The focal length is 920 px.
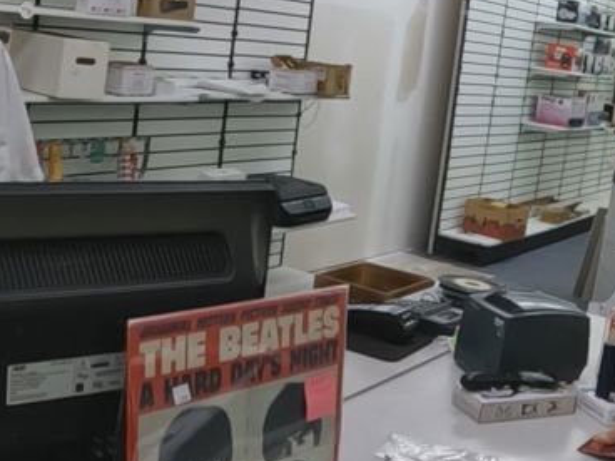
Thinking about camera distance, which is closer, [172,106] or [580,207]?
[172,106]

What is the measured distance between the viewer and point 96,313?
1.06 m

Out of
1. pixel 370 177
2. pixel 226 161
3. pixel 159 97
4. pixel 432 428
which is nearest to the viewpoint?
pixel 432 428

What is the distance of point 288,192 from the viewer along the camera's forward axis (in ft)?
9.46

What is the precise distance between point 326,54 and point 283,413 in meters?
4.81

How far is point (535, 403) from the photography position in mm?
1907

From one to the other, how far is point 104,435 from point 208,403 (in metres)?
0.13

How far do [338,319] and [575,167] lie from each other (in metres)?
9.62

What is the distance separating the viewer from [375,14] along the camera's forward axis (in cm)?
622

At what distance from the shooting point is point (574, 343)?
78.9 inches

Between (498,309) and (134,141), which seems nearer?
(498,309)

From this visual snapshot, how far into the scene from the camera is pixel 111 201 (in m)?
1.08

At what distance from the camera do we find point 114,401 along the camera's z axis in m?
1.10

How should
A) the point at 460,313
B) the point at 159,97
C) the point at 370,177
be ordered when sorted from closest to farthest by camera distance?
the point at 460,313, the point at 159,97, the point at 370,177

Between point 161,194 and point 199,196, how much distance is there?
0.17 ft

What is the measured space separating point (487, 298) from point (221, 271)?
1.03m

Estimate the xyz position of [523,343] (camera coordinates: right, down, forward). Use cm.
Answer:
(45, 23, 197)

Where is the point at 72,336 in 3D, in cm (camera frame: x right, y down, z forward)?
(-27, 12, 105)

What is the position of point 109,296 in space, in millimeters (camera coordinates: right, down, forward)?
(-228, 73, 1066)

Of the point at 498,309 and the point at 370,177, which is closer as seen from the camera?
the point at 498,309

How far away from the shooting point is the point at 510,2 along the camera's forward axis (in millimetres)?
7472

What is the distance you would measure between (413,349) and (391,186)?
4.74 m

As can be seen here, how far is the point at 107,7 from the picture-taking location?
12.6 feet
